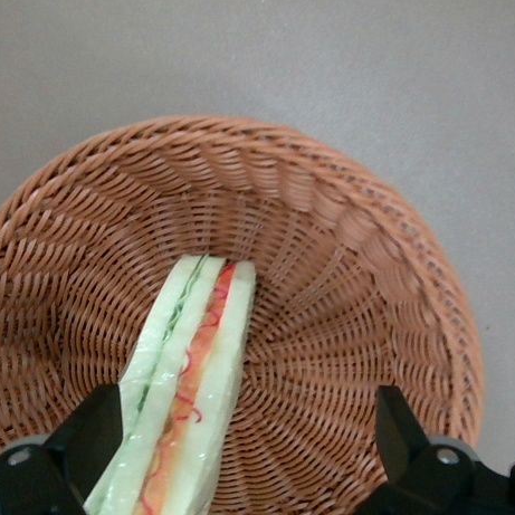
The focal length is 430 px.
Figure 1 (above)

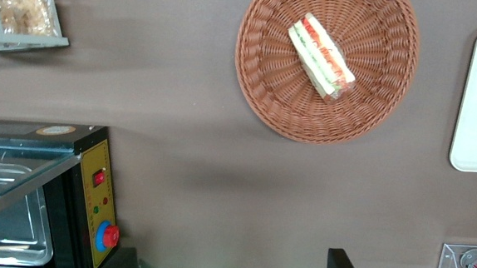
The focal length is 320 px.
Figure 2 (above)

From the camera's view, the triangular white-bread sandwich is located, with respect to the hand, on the right.
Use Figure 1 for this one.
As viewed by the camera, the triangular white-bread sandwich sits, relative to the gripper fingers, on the left.
